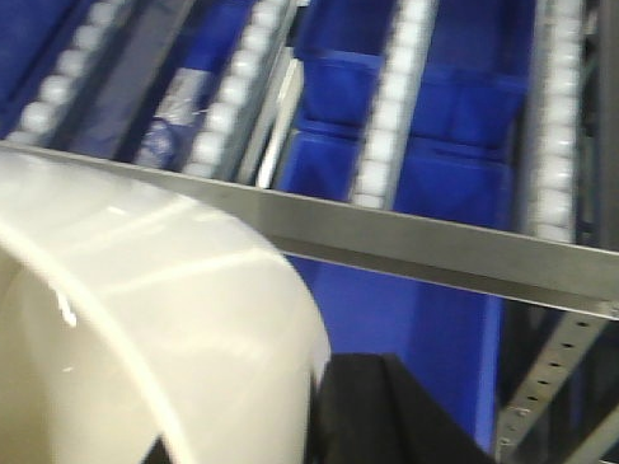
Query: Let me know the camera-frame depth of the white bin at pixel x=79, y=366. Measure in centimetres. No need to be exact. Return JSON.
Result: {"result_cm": 18}
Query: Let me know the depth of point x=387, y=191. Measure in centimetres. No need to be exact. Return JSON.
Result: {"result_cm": 53}
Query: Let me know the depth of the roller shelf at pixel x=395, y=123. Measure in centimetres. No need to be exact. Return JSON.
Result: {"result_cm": 57}
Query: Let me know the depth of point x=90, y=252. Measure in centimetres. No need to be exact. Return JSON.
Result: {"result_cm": 8}
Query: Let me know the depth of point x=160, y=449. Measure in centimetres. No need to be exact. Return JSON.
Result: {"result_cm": 8}
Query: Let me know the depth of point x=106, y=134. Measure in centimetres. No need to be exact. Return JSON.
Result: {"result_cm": 57}
